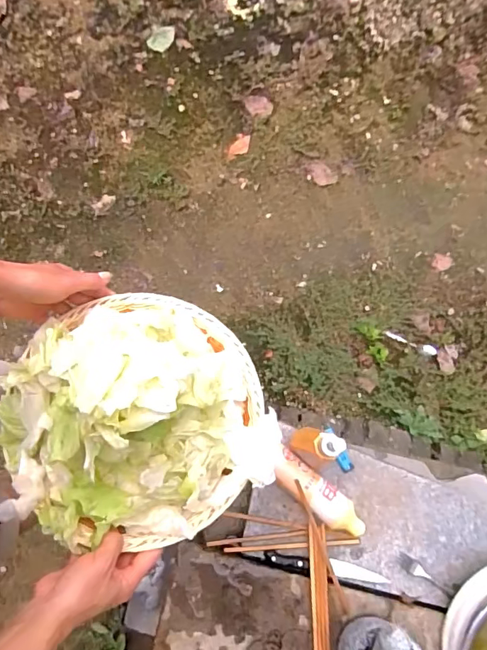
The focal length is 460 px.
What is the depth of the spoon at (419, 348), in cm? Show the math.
Opposite edges: (384, 335), (437, 353)
Real size across the view: about 17.9 cm
Size in the image = sqrt((437 - 384)^2 + (353 - 335)^2) = 56 px
Distance = focal length * real size / size in the image = 460 * 17.9 / 56 = 147.0 cm
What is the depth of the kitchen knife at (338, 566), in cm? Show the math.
Opposite edges: (259, 554), (388, 578)
Real size across the view: about 22.6 cm
Size in the image = sqrt((388 - 259)^2 + (578 - 554)^2) = 131 px
Distance = focal length * real size / size in the image = 460 * 22.6 / 131 = 79.4 cm
